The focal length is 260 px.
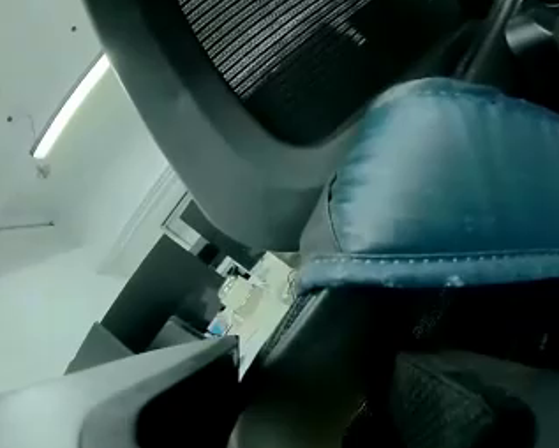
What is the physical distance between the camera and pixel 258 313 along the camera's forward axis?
1.910 ft

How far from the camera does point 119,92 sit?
2633 millimetres

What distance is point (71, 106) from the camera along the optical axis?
71.12 inches

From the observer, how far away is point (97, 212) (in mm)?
2978

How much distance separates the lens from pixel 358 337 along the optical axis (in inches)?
3.54
